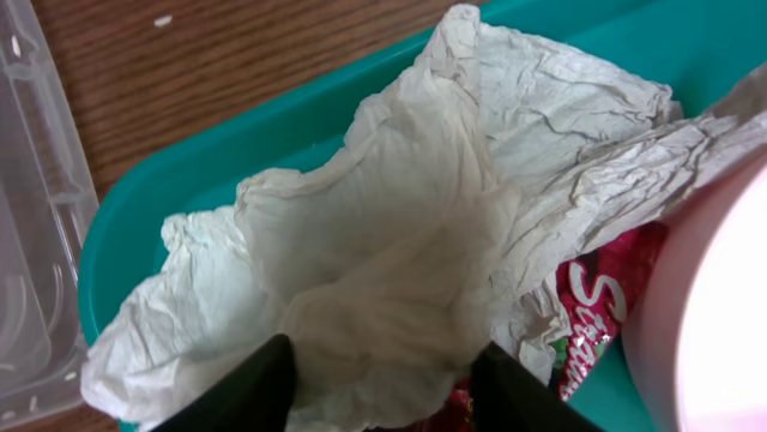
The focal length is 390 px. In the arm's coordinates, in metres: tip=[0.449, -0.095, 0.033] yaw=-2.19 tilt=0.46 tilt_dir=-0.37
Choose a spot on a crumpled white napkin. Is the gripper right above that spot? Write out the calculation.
Crumpled white napkin: pixel (408, 240)
Spot straight below the gripper: (380, 355)
Gap right in the image ≈ 0.006 m
Gap up in the image ≈ 0.029 m
Image right, in the arm's axes = (cos(yaw), sin(yaw)) = (cos(-2.19), sin(-2.19)) = (-0.580, -0.814)
Image up, in the arm's axes = (-sin(yaw), cos(yaw)) = (0.814, -0.580)
Move = gap right × image right + gap up × image up = 0.006 × (-0.580, -0.814) + 0.029 × (0.814, -0.580) = (0.020, -0.022) m
New position = tip + move = (0.449, -0.095) + (0.020, -0.022) = (0.469, -0.117) m
Distance to move = √(0.020² + (-0.022)²) = 0.030 m
Lined up (within 0.02 m)? 0.030 ≥ 0.02, so no
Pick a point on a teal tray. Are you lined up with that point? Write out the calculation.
Teal tray: pixel (132, 228)
Spot straight below the gripper: (380, 355)
Gap right in the image ≈ -0.088 m
Gap up in the image ≈ 0.028 m
Image right, in the arm's axes = (cos(yaw), sin(yaw)) = (cos(-2.19), sin(-2.19)) = (-0.580, -0.814)
Image up, in the arm's axes = (-sin(yaw), cos(yaw)) = (0.814, -0.580)
Move = gap right × image right + gap up × image up = -0.088 × (-0.580, -0.814) + 0.028 × (0.814, -0.580) = (0.074, 0.055) m
New position = tip + move = (0.449, -0.095) + (0.074, 0.055) = (0.523, -0.040) m
Distance to move = √(0.074² + 0.055²) = 0.092 m
Lined up (within 0.02 m)? 0.092 ≥ 0.02, so no
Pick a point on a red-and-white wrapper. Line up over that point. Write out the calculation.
Red-and-white wrapper: pixel (595, 318)
Spot straight below the gripper: (380, 355)
Gap right in the image ≈ 0.051 m
Gap up in the image ≈ 0.011 m
Image right, in the arm's axes = (cos(yaw), sin(yaw)) = (cos(-2.19), sin(-2.19)) = (-0.580, -0.814)
Image up, in the arm's axes = (-sin(yaw), cos(yaw)) = (0.814, -0.580)
Move = gap right × image right + gap up × image up = 0.051 × (-0.580, -0.814) + 0.011 × (0.814, -0.580) = (-0.021, -0.048) m
New position = tip + move = (0.449, -0.095) + (-0.021, -0.048) = (0.428, -0.143) m
Distance to move = √((-0.021)² + (-0.048)²) = 0.052 m
Lined up before moving (within 0.02 m)? 0.052 ≥ 0.02, so no
